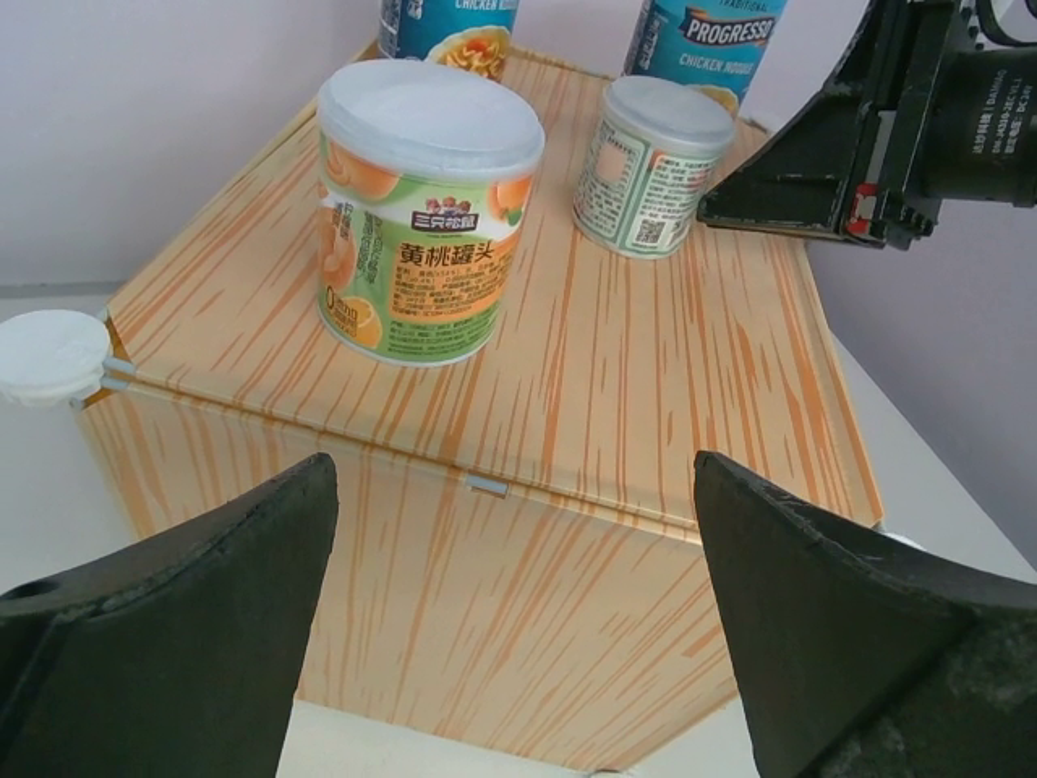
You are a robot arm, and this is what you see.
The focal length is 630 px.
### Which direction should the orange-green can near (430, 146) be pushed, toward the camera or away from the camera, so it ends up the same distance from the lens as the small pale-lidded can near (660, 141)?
away from the camera

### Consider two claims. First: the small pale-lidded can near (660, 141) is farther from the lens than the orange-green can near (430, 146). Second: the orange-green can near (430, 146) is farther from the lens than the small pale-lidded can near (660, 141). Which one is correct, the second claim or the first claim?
the first claim

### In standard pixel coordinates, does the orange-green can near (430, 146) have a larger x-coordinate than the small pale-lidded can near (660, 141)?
no

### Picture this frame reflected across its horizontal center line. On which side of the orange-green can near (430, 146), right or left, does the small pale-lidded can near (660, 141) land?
right

